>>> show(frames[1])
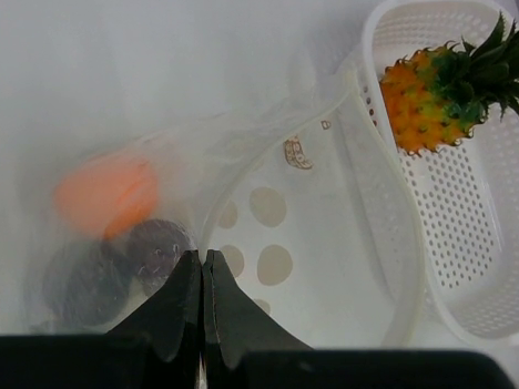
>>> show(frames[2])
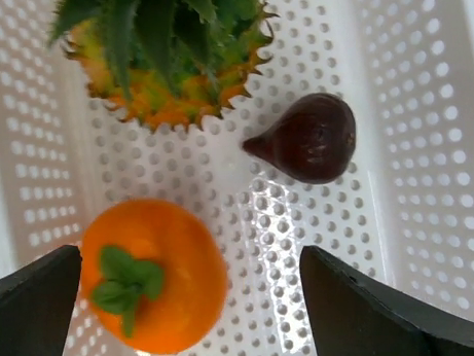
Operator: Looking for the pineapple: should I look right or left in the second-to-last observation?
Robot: right
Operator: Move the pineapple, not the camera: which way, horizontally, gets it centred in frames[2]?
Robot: right
